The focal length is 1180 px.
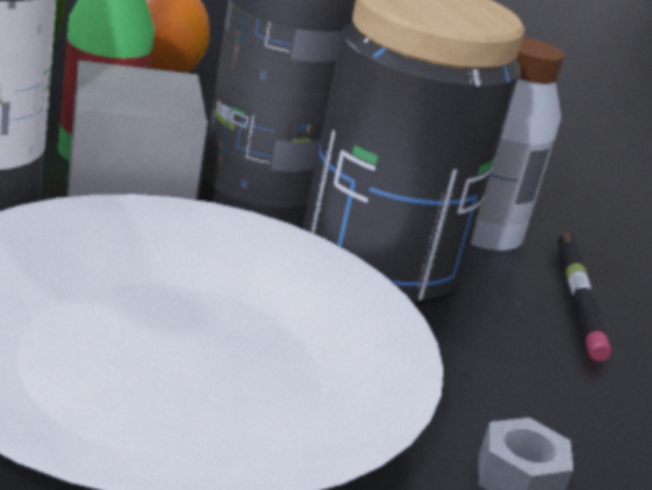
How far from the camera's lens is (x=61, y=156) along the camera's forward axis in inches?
24.71

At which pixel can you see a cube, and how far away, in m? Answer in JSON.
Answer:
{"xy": [135, 132], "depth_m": 0.549}

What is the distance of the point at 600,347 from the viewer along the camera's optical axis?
54.1cm

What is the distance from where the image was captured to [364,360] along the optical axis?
48.9 centimetres

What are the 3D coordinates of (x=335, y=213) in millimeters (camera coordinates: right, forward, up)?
(4, 542, 14)

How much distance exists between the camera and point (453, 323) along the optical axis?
1.810 feet

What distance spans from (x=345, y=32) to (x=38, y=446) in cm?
23.5

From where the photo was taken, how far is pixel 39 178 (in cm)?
54.1

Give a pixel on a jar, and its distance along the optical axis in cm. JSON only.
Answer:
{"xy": [414, 130], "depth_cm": 51.0}

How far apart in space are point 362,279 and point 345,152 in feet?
0.19

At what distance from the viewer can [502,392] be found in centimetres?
50.8

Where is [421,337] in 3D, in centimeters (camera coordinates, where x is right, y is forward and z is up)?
(4.0, 48.9, -3.8)

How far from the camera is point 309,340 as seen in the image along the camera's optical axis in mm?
505

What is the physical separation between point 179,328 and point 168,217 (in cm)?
7.1

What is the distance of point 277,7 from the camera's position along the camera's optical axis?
541mm

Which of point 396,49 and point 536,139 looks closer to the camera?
point 396,49

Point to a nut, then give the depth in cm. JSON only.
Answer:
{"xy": [521, 475], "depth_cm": 43.4}

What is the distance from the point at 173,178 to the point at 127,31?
84mm
